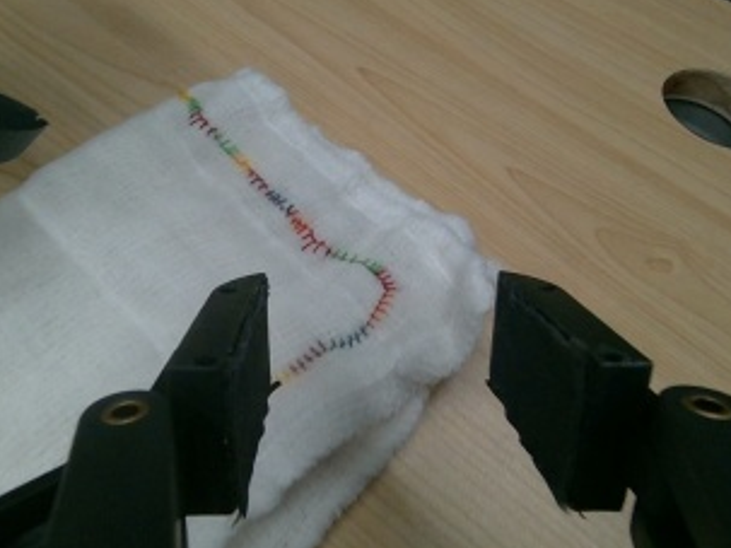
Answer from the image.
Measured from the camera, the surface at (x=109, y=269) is 14.7cm away.
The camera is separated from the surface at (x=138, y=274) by 14.8cm.
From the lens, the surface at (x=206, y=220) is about 16.2cm away.
